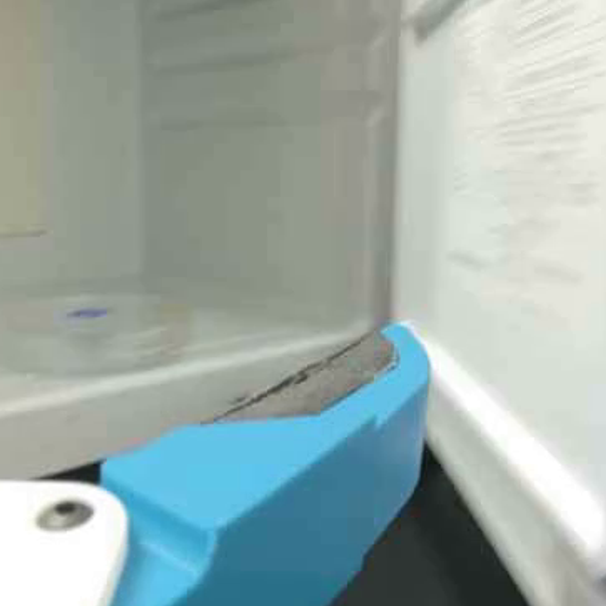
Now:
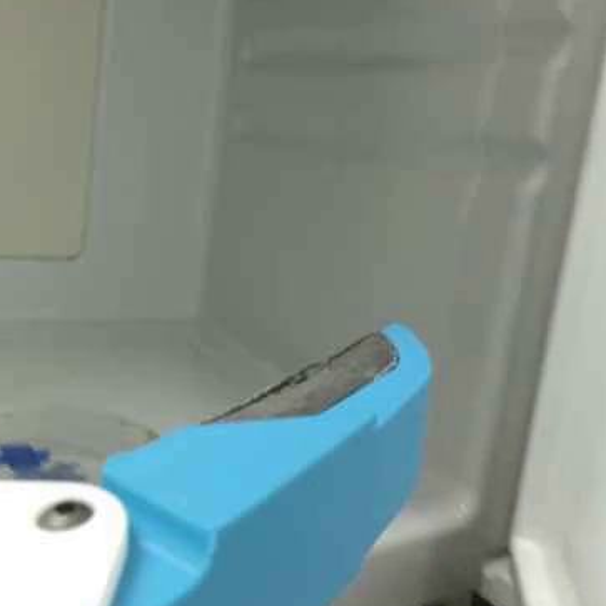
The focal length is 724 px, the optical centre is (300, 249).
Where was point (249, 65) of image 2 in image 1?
[158, 73]
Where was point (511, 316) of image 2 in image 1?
[371, 200]
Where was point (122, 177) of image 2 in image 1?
[69, 168]
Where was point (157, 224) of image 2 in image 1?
[100, 203]
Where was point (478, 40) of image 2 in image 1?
[327, 36]
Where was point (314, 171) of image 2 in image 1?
[224, 141]
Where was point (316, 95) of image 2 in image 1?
[217, 87]
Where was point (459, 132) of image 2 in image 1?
[323, 95]
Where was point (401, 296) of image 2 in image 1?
[300, 210]
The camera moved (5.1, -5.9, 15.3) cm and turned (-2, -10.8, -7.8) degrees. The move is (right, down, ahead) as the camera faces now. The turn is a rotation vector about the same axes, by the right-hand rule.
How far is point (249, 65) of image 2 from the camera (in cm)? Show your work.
In image 1: (158, 73)
Lens distortion: small
Without the rotation = (158, 73) rotated by (2, 10.8, 7.8) degrees = (322, 41)
Parallax in x = 322 - 249 = 73 px
Pixels from centre = 322 - 300 = 22 px
Depth = (focal length × move right - pixels from centre × move ahead) / parallax = (724 × 5.1 - 22 × 15.3) / 73 = (3692.4 - 336.6) / 73 = 3355.8 / 73 = 46.0 cm
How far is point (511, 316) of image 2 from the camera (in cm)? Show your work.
In image 1: (371, 200)
Lens distortion: small
Without the rotation = (371, 200) rotated by (2, 10.8, 7.8) degrees = (521, 192)
Parallax in y = 192 - 316 = -124 px
Pixels from centre = 192 - 249 = -57 px
Depth = (focal length × move down - pixels from centre × move ahead) / parallax = (724 × (-5.9) - (-57) × 15.3) / (-124) = (-4271.6 - (-872.1)) / (-124) = -3399.5 / (-124) = 27.4 cm
